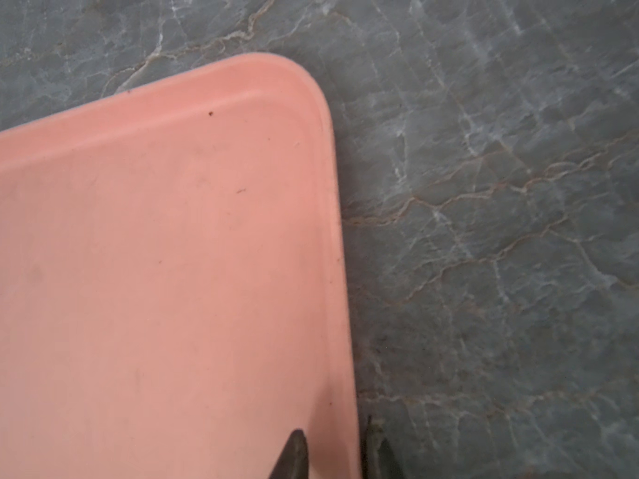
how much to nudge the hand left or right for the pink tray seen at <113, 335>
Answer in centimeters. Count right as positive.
-8.6
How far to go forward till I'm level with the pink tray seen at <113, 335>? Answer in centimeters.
3.8
